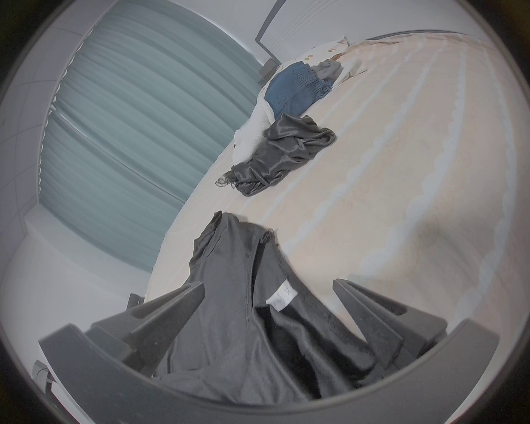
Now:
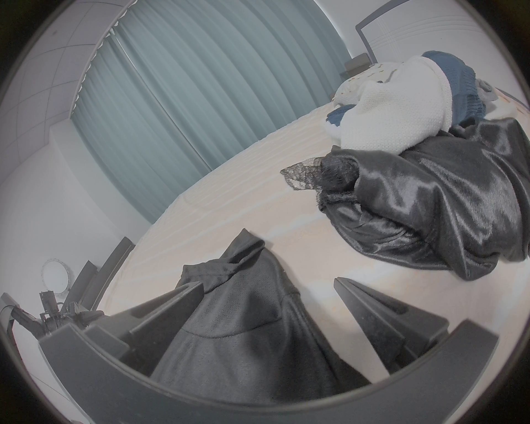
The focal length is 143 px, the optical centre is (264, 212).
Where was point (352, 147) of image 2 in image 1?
[236, 164]
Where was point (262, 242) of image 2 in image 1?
[222, 212]
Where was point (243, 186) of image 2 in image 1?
[211, 199]
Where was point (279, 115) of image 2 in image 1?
[221, 135]
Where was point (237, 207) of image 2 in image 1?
[211, 209]
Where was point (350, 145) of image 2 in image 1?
[235, 163]
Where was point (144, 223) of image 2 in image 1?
[143, 274]
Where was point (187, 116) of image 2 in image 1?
[147, 164]
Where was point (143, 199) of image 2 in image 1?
[135, 253]
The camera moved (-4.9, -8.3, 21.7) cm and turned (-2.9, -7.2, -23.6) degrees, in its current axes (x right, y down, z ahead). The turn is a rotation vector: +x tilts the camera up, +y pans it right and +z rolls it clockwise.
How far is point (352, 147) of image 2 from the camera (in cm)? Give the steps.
Match in image 1: (236, 164)
Lens distortion: too large to triangulate
Depth by eye ≈ 10.5 cm
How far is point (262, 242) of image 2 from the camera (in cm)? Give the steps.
Match in image 1: (222, 212)
Lens distortion: small
Without the rotation = (222, 212) rotated by (2.9, 7.2, 23.6) degrees = (245, 192)
Shift in y = 192 − 242 = -50 px
Pixels from centre = 192 − 212 = -20 px
Depth = (focal length × move down − pixels from centre × move ahead) ÷ shift = (143 × (-8.3) − (-20) × 21.7) ÷ (-50) = (-1186.9 − (-434)) ÷ (-50) = -752.9 ÷ (-50) = 15.1 cm
